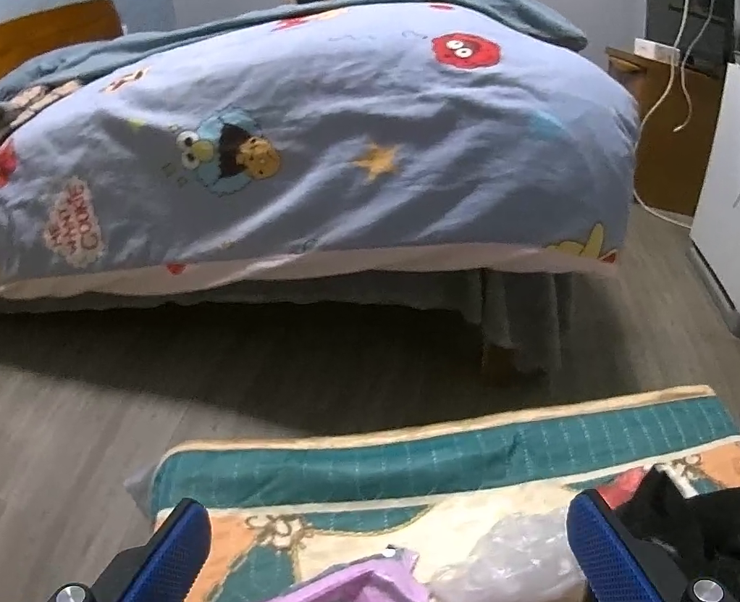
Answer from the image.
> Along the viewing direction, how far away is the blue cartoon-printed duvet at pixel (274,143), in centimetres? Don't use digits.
Fifty-one centimetres
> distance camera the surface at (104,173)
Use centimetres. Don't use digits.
Fifty-nine centimetres
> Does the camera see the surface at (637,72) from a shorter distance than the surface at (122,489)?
No
